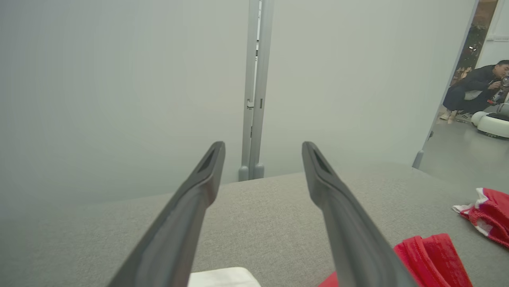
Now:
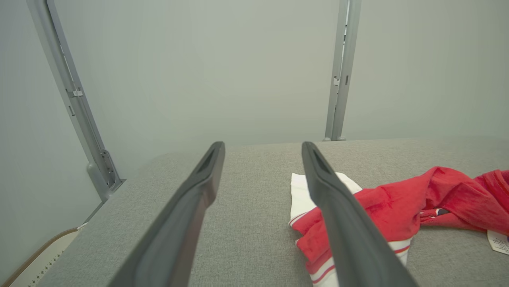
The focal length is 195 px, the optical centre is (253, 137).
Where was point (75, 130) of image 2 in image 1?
out of view
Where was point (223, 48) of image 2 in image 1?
[93, 56]
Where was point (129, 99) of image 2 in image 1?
out of view
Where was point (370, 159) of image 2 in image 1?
[284, 218]
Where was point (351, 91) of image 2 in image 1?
[267, 116]
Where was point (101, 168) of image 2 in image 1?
out of view
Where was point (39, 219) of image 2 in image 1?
out of view
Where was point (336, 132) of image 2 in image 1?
[253, 160]
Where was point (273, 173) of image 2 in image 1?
hidden
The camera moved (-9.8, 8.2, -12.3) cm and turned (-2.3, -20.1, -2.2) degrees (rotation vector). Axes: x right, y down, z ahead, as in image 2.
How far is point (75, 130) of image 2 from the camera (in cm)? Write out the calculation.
Match in image 1: out of view, so can't triangulate
Depth ≈ 65.7 cm
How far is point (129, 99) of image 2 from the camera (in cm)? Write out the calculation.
Match in image 1: out of view, so can't triangulate
Depth ≈ 75.9 cm
